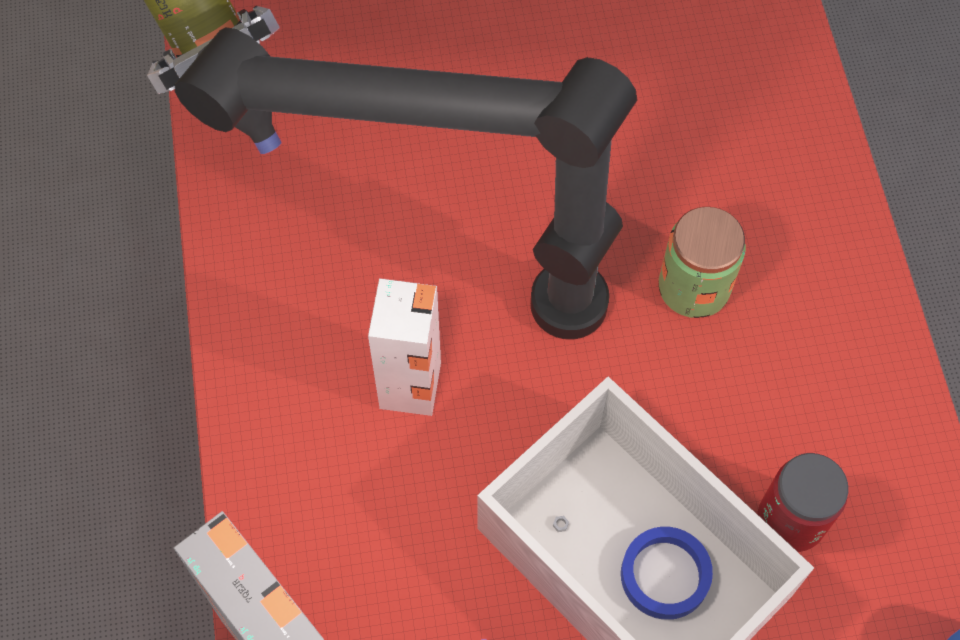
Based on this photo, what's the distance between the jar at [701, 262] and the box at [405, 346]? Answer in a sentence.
Measured in 3D, the distance from the jar at [701, 262] to the box at [405, 346] is 1.2 ft.
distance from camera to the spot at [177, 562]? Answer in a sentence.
The distance between the lens and the spot at [177, 562] is 8.2 ft.
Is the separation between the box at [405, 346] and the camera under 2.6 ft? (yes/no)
No.
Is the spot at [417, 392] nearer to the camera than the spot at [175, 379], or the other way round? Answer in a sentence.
Between the spot at [175, 379] and the spot at [417, 392], the one closer to the camera is the spot at [417, 392].
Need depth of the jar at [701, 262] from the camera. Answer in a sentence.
The jar at [701, 262] sits 5.4 ft from the camera.
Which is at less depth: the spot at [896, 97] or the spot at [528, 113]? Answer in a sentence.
From the camera's viewpoint, the closer of the spot at [896, 97] and the spot at [528, 113] is the spot at [528, 113].
